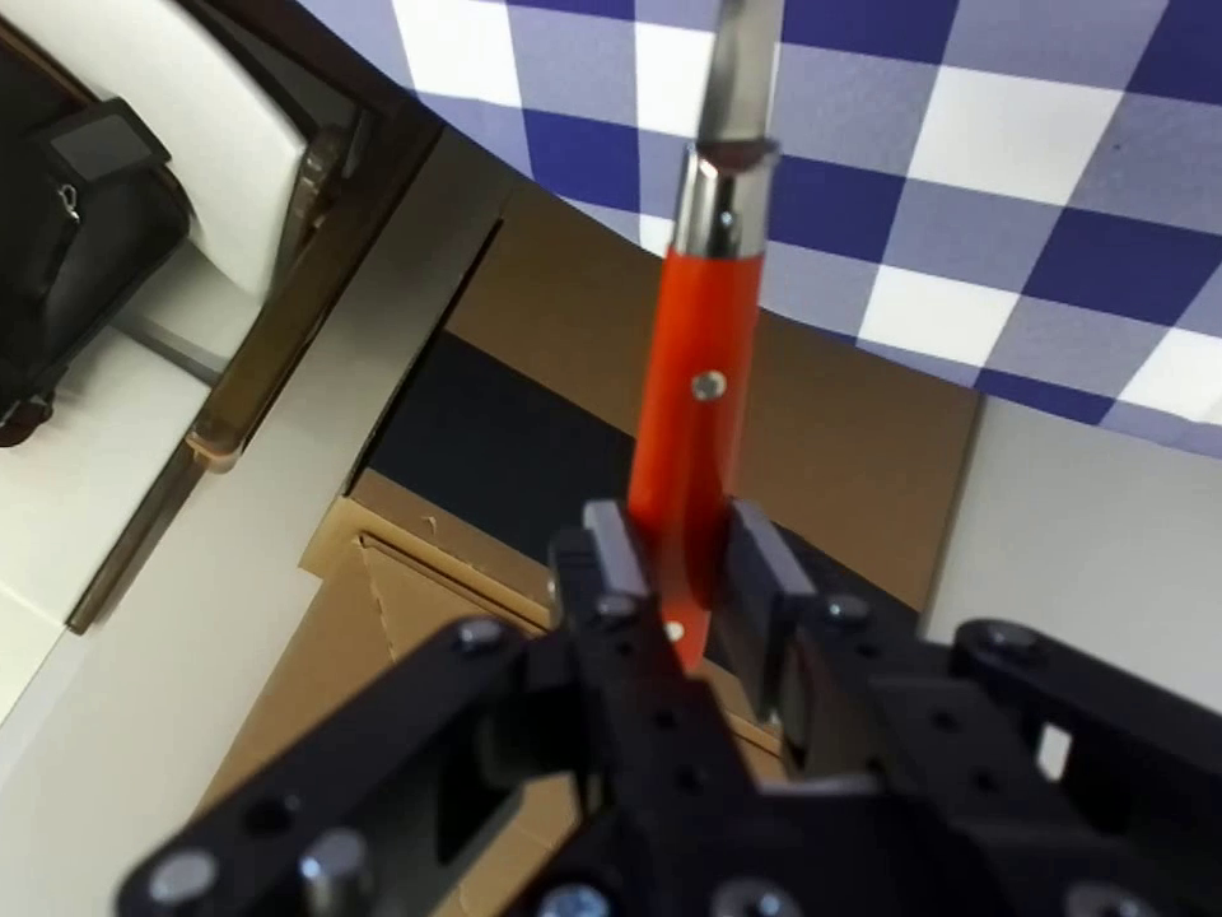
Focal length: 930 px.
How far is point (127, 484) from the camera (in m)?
0.996
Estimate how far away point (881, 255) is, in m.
0.324
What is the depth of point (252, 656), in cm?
97.5
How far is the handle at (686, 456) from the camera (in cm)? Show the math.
True span ≈ 1.6 cm
Edges: (636, 449), (734, 464)
Span in the image = √((734 - 636)² + (464 - 449)²) = 99 px
Depth = focal length · true span / span in the image = 930 · 1.6 / 99 = 15.0 cm
